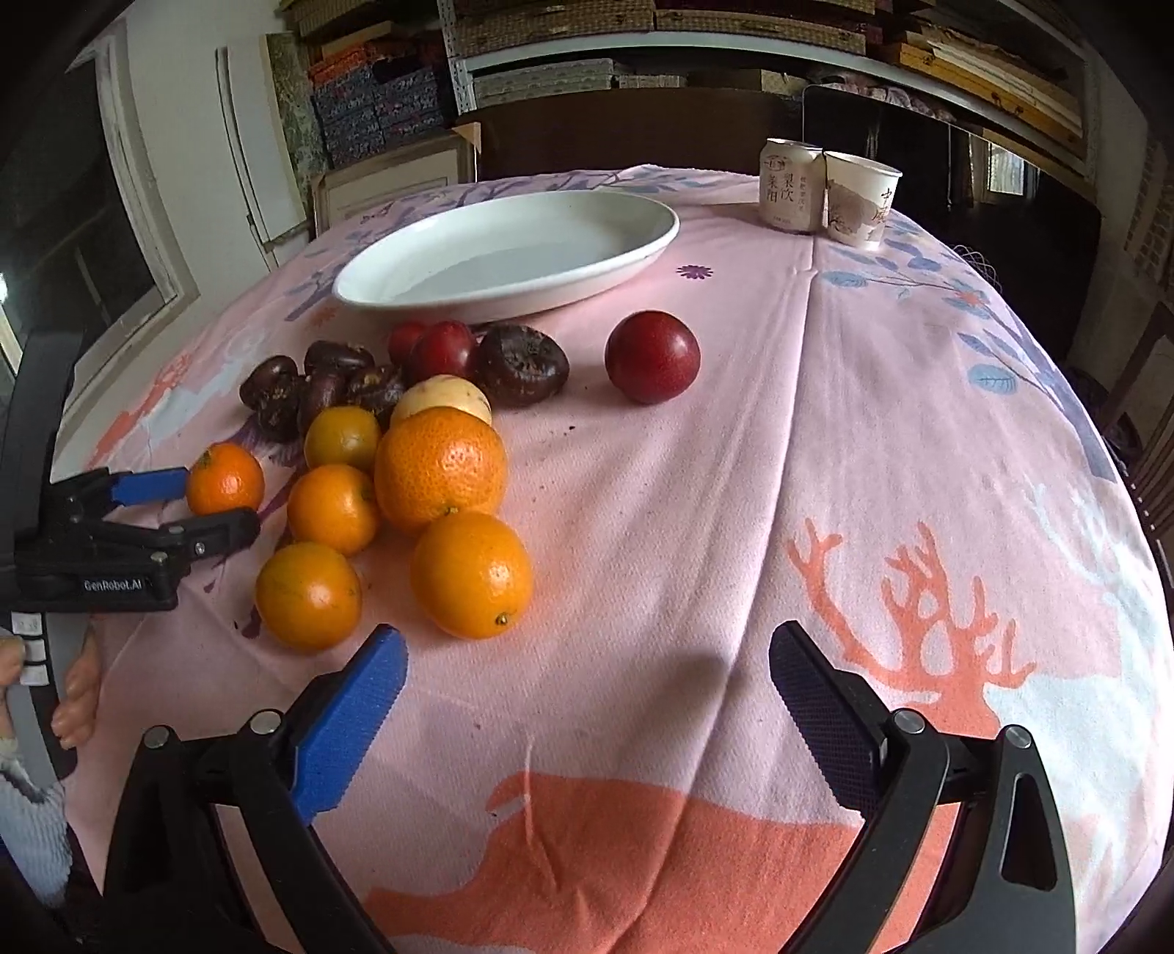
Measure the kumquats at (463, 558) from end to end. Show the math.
Physical span ~ 3.7 cm
Edge pixels: (443, 517), (501, 633)
Span in pixels = sqrt((501 - 443)**2 + (633 - 517)**2) = 130 px
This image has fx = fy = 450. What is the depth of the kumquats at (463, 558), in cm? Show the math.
Distance = focal length * physical span / span in pixels = 450 * 3.7 / 130 = 12.8 cm
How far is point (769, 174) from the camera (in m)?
0.31
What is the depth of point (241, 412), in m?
0.25
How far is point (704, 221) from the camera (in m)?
0.36
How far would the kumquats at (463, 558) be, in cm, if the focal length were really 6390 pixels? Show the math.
Distance = focal length * physical span / span in pixels = 6390 * 3.7 / 130 = 181.9 cm
